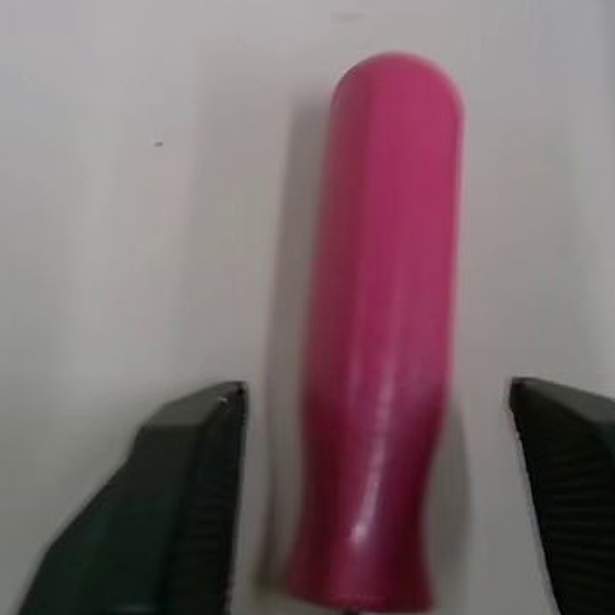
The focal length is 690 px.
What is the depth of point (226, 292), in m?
0.111
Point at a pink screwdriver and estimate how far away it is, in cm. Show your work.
Location: (383, 285)
Edge pixels: (302, 402), (443, 413)
Apparent size = sqrt((443 - 302)^2 + (413 - 402)^2) = 141 px
Physical size: about 2.0 cm
Distance from the camera = focal length * physical size / apparent size = 690 * 2.0 / 141 = 9.8 cm
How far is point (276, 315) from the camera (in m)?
0.112
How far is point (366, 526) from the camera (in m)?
0.089
